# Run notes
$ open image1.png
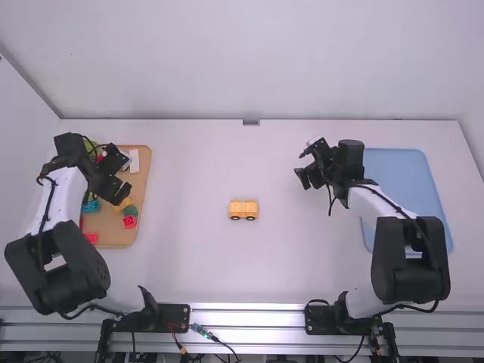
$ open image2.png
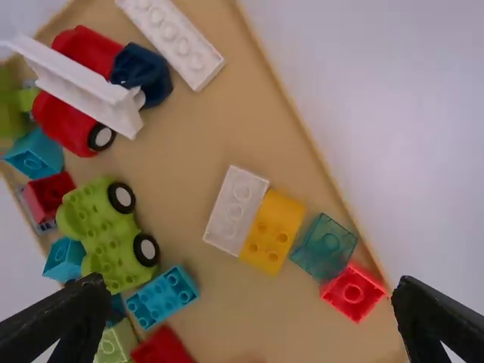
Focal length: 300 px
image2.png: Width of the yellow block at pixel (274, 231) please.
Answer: 1.3 inches
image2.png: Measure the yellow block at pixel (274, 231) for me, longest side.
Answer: 2.3 inches
